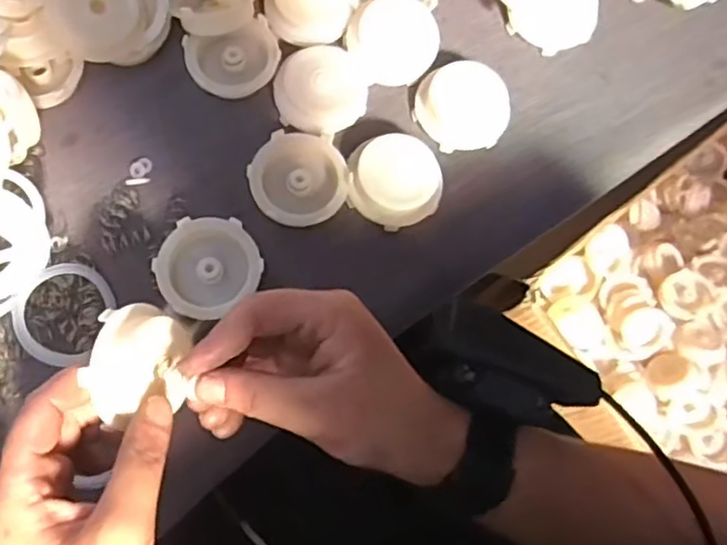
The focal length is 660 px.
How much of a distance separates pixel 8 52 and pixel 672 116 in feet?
1.282

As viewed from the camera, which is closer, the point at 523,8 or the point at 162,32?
the point at 162,32

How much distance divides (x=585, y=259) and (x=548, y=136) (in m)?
0.461

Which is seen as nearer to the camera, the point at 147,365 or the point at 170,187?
the point at 147,365

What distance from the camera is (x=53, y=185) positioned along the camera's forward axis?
351 millimetres

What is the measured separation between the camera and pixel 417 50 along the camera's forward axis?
1.294ft

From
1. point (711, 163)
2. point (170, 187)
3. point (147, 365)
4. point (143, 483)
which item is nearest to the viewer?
point (143, 483)

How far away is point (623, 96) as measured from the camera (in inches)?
16.58

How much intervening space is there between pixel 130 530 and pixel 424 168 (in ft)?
0.771

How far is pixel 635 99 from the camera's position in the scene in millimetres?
421

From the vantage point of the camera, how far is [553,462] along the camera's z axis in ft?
1.003

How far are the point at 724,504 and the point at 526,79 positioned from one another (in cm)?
24.4

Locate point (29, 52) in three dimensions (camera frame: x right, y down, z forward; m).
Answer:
(-0.190, -0.124, 0.340)

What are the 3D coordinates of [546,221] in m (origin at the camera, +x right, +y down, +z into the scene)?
(0.102, -0.031, 0.397)

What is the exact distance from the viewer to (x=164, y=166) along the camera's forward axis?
367mm

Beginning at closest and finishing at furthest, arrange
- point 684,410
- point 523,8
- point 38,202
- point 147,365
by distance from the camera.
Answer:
1. point 147,365
2. point 38,202
3. point 523,8
4. point 684,410

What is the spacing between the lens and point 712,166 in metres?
1.031

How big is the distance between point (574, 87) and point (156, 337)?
29.5 cm

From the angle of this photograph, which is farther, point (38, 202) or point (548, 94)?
point (548, 94)

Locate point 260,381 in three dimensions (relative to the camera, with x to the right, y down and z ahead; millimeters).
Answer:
(-43, 43, 264)

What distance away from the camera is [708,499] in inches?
13.05

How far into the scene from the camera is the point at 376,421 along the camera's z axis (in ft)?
0.896

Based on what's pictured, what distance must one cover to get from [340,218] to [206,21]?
141 millimetres
